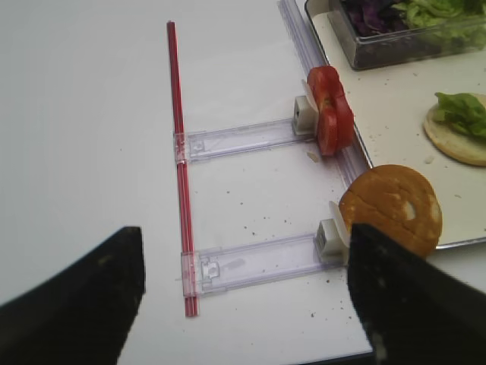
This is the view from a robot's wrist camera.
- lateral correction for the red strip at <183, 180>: left
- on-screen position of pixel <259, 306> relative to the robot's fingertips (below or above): below
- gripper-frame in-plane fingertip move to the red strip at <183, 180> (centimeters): left: 6, down: 9
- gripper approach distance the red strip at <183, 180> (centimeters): 25
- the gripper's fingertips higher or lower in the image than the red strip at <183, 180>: lower
